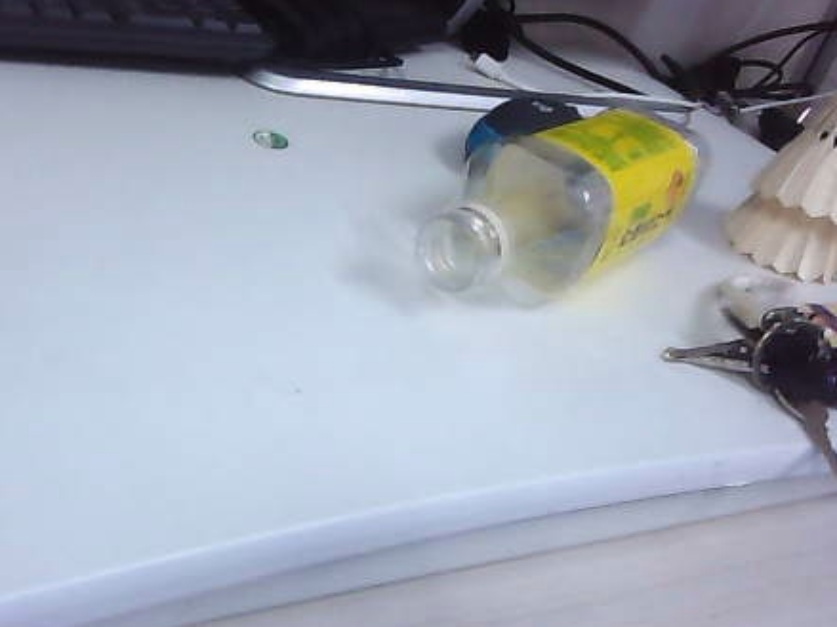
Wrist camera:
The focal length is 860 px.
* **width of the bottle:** 5.9 cm
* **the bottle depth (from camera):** 32.2 cm
